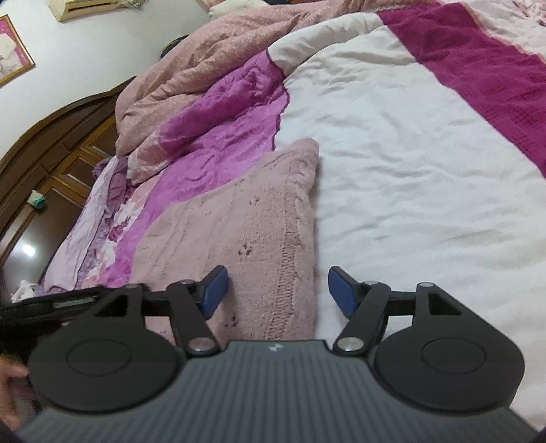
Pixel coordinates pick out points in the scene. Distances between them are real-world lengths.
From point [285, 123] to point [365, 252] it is 31.2 centimetres.
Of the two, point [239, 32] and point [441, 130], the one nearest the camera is point [441, 130].
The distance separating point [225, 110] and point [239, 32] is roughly 36.8 centimetres.
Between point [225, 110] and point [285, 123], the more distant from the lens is point [225, 110].
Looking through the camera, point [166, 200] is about 51.5 centimetres away.
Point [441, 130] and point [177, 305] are 27.9 centimetres apart.
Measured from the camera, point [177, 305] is 7.5 centimetres away.
